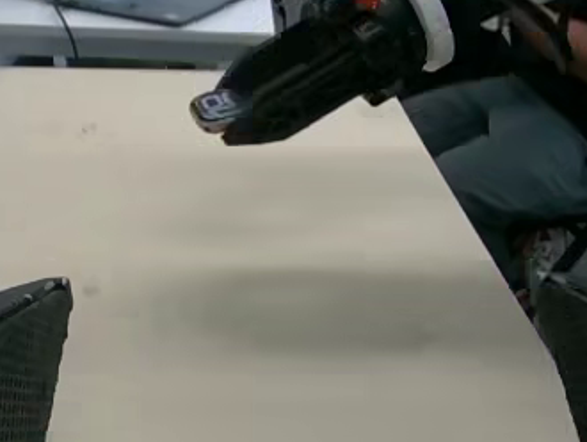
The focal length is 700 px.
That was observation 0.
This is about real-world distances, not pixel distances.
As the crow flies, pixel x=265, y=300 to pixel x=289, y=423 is 9.0 centimetres.
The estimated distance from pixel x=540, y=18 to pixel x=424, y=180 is 21.0 centimetres.
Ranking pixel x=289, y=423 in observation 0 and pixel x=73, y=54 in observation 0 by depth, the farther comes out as pixel x=73, y=54 in observation 0.
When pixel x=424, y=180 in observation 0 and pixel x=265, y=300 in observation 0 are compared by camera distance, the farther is pixel x=424, y=180 in observation 0.
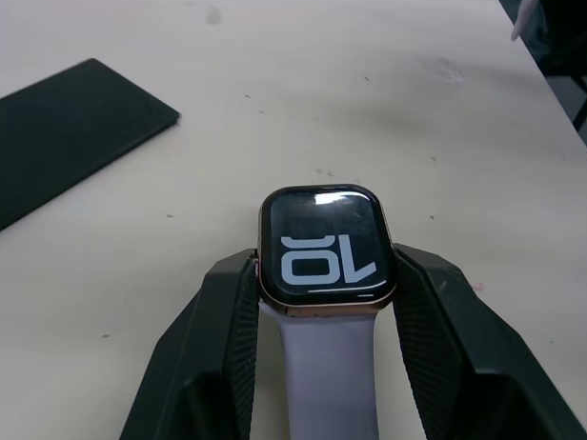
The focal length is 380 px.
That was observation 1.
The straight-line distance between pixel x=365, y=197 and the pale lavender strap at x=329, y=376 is 4.8 centimetres.
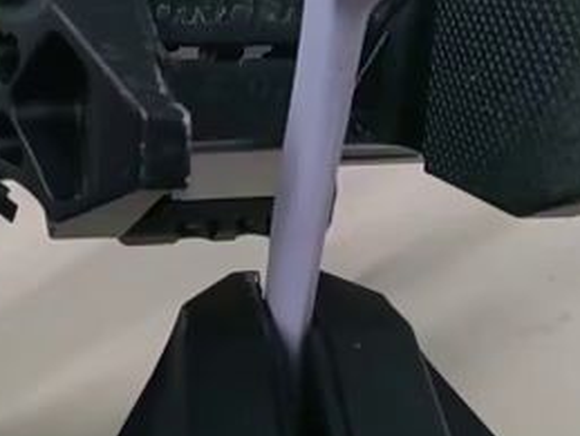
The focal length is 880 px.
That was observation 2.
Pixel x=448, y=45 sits 11.5 centimetres from the camera.
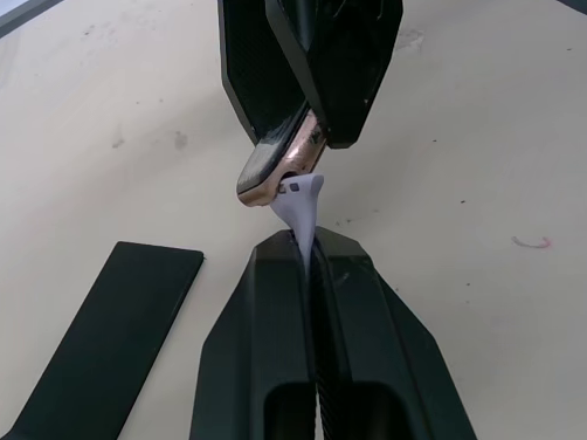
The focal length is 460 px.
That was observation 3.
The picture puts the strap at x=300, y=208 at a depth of 9.2 centimetres.
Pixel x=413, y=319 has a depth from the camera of 7.2 centimetres.
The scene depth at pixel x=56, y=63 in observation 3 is 44.7 centimetres.
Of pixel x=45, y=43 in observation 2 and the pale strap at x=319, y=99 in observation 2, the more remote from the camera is pixel x=45, y=43 in observation 2.
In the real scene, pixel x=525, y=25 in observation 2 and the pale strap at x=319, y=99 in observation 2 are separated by 3.8 centimetres, point to point.
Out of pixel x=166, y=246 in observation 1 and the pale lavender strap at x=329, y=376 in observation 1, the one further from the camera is pixel x=166, y=246 in observation 1.
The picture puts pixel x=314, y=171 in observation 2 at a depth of 7.3 centimetres.
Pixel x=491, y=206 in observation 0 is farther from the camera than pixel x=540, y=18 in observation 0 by 63.9 centimetres.
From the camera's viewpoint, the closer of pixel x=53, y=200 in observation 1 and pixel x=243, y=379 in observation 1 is pixel x=243, y=379 in observation 1.
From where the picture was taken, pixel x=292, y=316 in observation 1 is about 9.0 centimetres away.
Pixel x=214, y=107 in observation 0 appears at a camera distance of 34.8 centimetres.
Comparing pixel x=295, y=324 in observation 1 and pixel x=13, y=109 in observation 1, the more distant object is pixel x=13, y=109 in observation 1.
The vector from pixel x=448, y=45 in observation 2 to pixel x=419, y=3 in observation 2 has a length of 1.1 centimetres.
